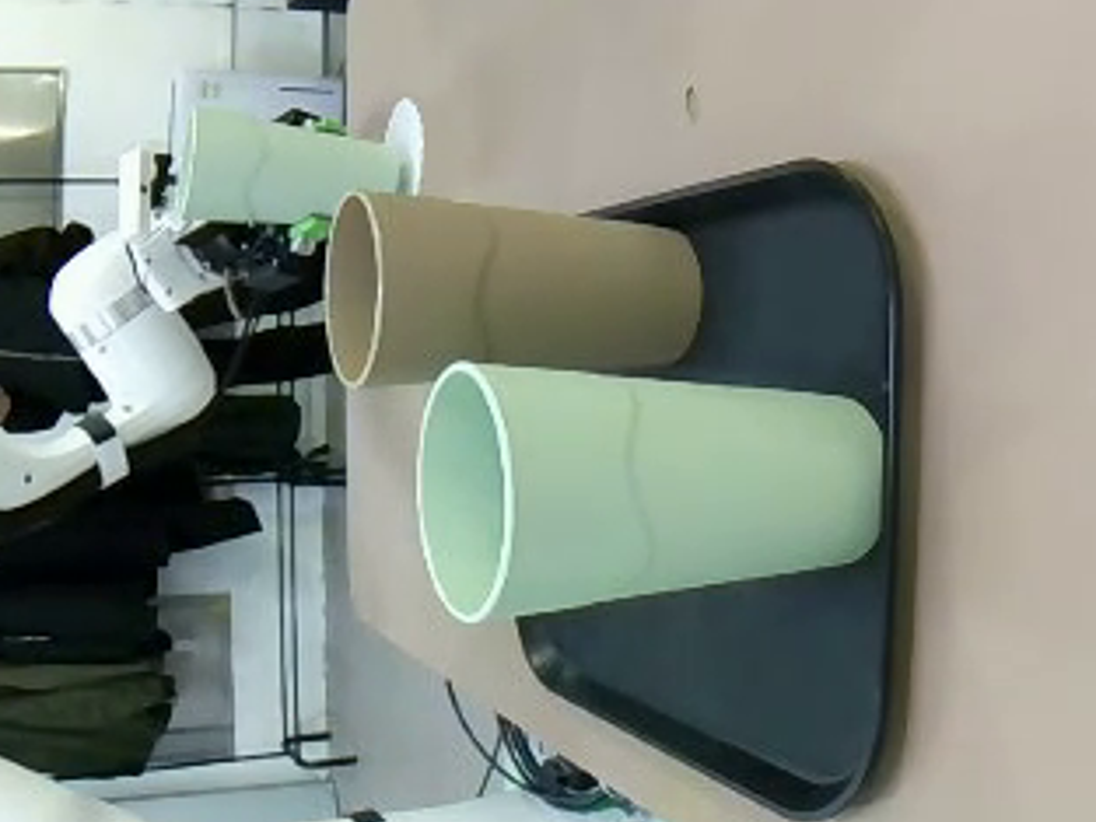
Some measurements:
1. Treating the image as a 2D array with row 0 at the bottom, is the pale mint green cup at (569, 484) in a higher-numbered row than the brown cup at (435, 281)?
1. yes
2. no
2
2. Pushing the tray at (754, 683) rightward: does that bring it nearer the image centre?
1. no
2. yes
1
